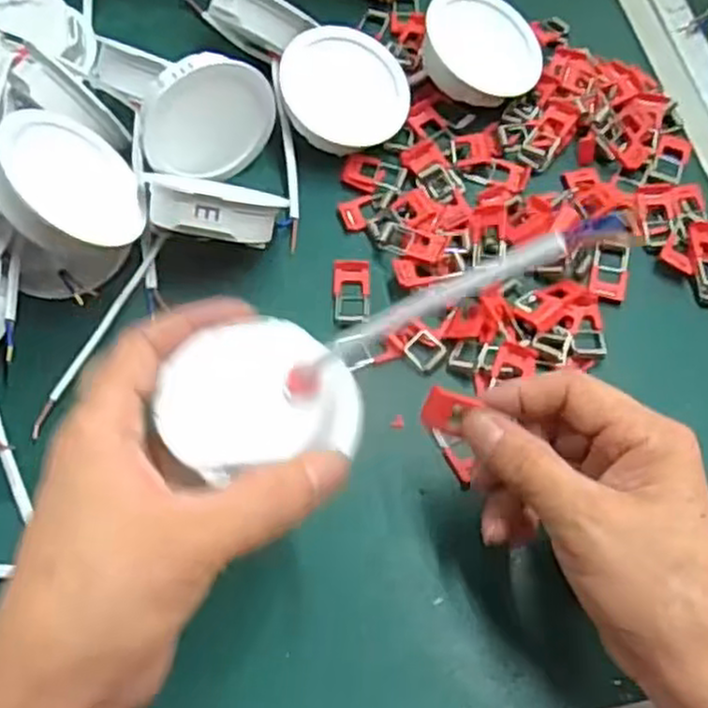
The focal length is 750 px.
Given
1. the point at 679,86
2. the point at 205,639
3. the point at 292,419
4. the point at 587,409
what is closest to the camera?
the point at 292,419

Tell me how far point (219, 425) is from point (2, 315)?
16.2cm

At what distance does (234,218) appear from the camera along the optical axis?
1.153 ft

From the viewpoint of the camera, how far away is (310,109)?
0.402m

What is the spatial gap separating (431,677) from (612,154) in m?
0.289

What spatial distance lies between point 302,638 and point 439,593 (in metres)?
0.062

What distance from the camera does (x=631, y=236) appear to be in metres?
0.398

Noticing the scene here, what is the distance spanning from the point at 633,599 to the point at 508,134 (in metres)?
0.274

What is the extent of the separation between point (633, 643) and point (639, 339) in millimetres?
177

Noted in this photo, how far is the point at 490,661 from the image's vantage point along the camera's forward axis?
311 mm

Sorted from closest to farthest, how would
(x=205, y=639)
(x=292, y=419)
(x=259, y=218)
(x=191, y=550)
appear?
(x=191, y=550)
(x=292, y=419)
(x=205, y=639)
(x=259, y=218)

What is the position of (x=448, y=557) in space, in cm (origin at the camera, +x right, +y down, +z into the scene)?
(4.2, 9.0, 33.2)

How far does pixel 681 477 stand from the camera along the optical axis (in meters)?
0.259

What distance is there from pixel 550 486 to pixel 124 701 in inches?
6.04

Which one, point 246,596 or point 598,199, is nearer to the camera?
point 246,596

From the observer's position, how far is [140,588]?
0.202 metres

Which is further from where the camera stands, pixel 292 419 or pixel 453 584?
pixel 453 584

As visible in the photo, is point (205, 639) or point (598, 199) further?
point (598, 199)

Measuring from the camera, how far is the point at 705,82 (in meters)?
0.455

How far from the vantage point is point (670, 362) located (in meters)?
0.377

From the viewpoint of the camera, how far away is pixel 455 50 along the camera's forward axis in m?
0.416

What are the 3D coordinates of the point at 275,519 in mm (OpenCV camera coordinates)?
(-23, 49, 225)

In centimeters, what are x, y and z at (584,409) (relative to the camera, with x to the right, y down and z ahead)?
(8.6, 2.1, 27.9)
